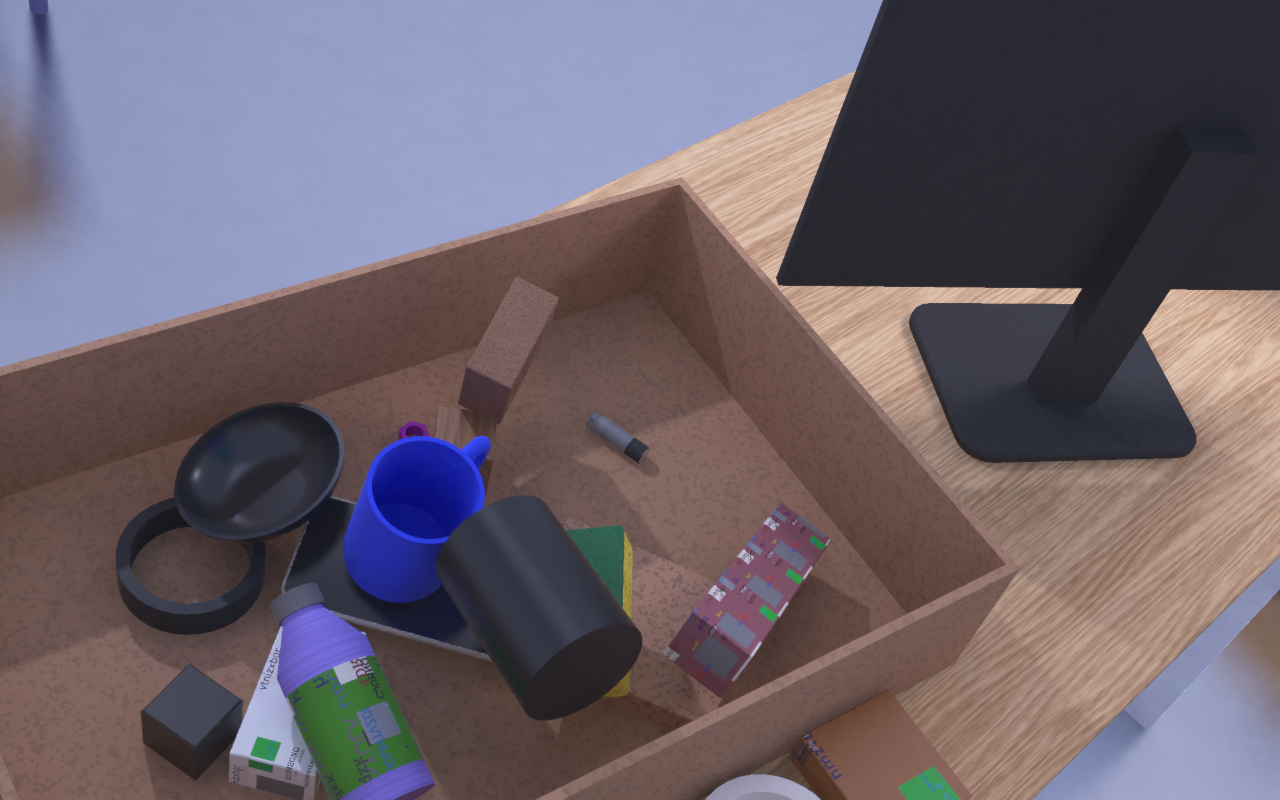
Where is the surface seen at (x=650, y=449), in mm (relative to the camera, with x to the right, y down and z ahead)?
(8, 37, 1136)

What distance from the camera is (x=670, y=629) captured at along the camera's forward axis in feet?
3.311

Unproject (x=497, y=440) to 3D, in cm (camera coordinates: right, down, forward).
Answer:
(-10.5, 3.0, 111.1)

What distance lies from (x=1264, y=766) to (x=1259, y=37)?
1190mm

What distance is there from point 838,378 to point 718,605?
21.9 centimetres

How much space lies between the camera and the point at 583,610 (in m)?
0.820

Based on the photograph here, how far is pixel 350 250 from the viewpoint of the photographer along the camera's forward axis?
215.7 centimetres

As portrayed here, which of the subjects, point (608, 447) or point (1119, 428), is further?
point (1119, 428)

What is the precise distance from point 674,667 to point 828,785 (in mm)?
123

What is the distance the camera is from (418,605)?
97.4 centimetres

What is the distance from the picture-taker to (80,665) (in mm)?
928

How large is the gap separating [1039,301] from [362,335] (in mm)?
616

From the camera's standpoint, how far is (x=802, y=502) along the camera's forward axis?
113.3 cm

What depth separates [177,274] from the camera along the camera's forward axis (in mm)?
2059

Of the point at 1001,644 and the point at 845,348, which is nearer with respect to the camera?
the point at 1001,644

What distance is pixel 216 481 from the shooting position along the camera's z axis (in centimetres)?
100.3

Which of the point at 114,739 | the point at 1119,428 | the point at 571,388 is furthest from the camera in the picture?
the point at 1119,428
